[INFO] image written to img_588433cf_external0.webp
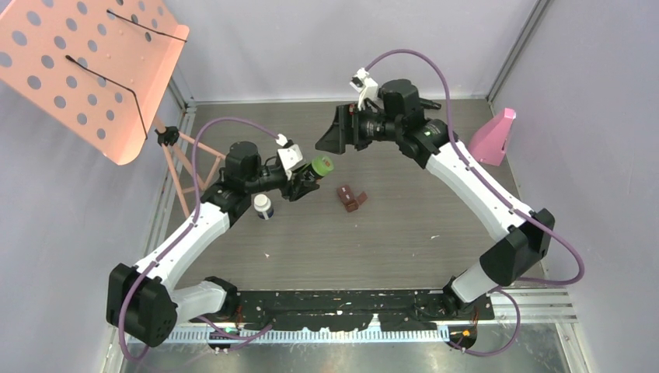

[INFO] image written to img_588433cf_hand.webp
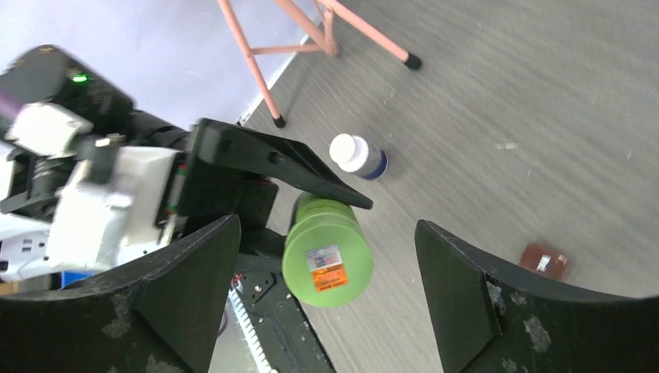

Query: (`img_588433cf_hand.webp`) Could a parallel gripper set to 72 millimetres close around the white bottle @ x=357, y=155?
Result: yep
